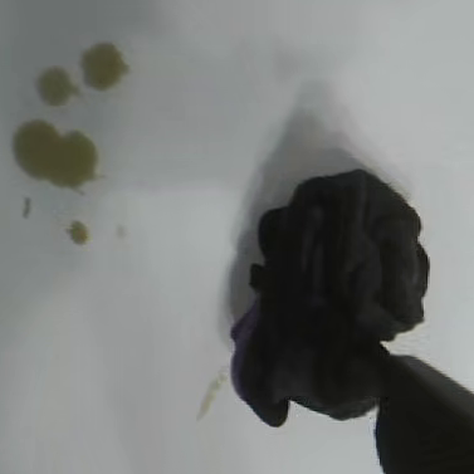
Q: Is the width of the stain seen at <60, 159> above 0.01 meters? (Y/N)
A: Y
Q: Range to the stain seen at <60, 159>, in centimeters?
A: Maybe 29 centimeters.
